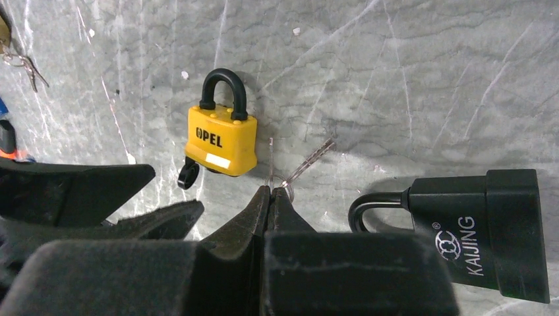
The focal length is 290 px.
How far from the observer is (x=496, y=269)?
121 mm

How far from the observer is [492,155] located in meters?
0.129

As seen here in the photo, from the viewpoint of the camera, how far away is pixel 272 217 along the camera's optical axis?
0.320ft

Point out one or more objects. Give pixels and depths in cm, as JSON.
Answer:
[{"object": "black KAIJING padlock", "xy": [482, 230], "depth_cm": 11.9}, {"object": "key", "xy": [310, 159], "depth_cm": 18.3}]

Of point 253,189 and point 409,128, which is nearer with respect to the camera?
point 409,128

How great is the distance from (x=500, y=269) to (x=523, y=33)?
96 mm

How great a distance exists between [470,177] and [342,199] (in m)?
0.074

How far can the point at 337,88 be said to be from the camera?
154mm

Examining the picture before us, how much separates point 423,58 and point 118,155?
0.316 metres

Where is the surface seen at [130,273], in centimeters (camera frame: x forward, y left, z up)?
(3.1, 1.7, -1.3)

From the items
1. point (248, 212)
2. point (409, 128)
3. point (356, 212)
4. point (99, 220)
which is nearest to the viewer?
point (248, 212)

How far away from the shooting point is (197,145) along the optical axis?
7.52 inches

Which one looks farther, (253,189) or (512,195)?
(253,189)

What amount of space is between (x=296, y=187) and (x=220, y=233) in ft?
0.381

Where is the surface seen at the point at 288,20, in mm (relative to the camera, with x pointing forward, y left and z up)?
(152, -2, 72)

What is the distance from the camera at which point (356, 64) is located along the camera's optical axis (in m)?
0.143

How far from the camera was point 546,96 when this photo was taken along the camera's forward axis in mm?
111

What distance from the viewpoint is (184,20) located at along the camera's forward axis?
18.8 cm
